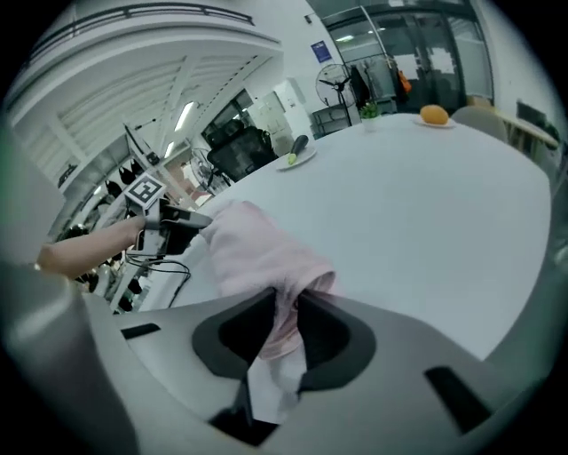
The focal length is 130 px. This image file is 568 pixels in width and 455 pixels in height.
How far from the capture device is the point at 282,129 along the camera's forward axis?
272.9 centimetres

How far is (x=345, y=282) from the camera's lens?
12.3 centimetres

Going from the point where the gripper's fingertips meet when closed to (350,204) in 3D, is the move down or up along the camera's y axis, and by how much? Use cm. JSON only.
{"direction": "up", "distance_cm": 8.3}

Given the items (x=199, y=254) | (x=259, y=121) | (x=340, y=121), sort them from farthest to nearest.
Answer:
(x=259, y=121) > (x=340, y=121) > (x=199, y=254)

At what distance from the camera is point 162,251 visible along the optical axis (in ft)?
0.749

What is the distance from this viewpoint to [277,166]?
0.445 metres

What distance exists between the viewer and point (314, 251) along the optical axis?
16.4cm

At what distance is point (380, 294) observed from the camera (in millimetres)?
99

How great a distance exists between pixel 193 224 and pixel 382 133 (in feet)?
1.838

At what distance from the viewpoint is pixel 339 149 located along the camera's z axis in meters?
0.340

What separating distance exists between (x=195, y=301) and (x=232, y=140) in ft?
3.997

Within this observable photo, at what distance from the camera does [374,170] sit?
0.215m

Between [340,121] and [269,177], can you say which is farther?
[340,121]

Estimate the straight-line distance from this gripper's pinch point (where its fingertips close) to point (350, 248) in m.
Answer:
0.093

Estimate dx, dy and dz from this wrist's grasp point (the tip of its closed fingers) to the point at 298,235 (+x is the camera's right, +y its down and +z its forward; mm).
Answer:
(26, -38, 90)

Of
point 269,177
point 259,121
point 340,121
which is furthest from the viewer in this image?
point 259,121

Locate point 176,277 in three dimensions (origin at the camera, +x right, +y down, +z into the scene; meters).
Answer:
(-0.283, 0.136, 0.275)

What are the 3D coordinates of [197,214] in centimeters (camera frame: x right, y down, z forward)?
(-19.1, -2.2, 25.8)

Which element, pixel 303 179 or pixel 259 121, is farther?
pixel 259 121

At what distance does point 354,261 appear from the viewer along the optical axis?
0.132 meters

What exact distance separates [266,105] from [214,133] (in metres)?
2.441

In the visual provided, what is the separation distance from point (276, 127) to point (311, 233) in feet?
11.350

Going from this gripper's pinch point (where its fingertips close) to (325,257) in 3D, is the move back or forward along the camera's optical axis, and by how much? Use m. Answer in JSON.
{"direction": "forward", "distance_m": 0.046}

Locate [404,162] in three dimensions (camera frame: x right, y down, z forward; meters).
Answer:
(0.226, -0.120, 0.192)

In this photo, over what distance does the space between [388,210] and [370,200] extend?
0.104 feet

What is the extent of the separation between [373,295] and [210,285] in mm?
237
